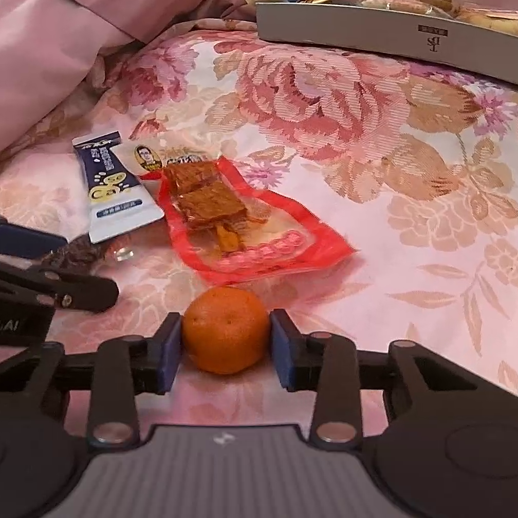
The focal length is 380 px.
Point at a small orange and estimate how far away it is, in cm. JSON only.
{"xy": [226, 326], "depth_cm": 12.2}
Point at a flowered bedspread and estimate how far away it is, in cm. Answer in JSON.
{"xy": [483, 203], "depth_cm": 20.4}
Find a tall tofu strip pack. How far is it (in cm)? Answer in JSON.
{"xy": [123, 205], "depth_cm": 22.3}
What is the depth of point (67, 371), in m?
0.081
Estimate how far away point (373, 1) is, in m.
0.251
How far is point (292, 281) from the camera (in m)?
0.182
